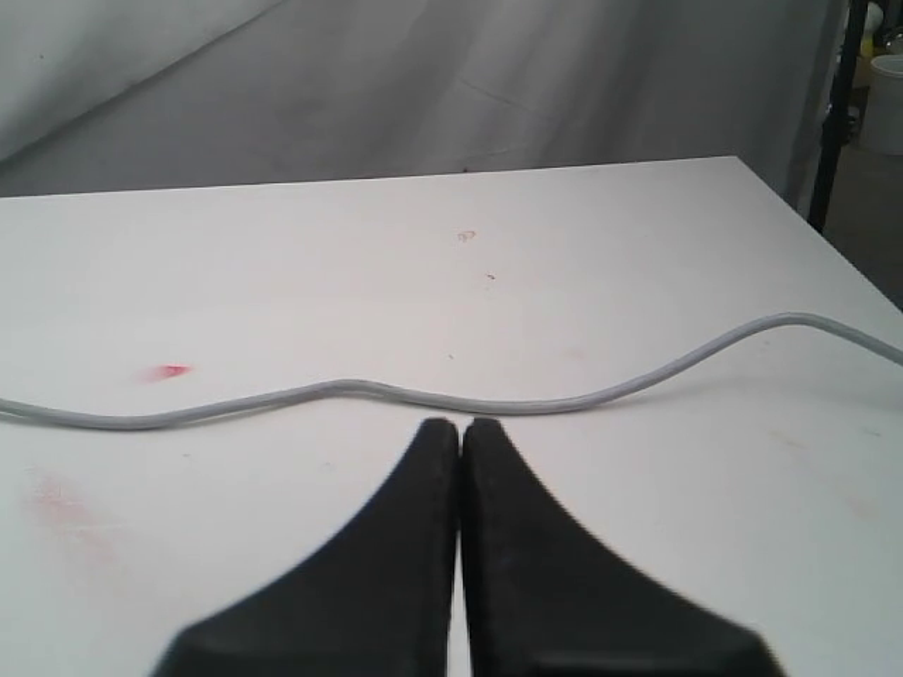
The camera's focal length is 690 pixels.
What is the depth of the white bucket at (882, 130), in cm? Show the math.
Physical size: about 36.6 cm
Opposite edges: (881, 57), (881, 153)
Apparent size = 153 - 57 = 96 px
Distance = focal length * physical size / apparent size = 690 * 36.6 / 96 = 263.1 cm
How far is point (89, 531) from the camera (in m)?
0.338
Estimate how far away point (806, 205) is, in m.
1.031
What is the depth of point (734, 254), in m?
0.534
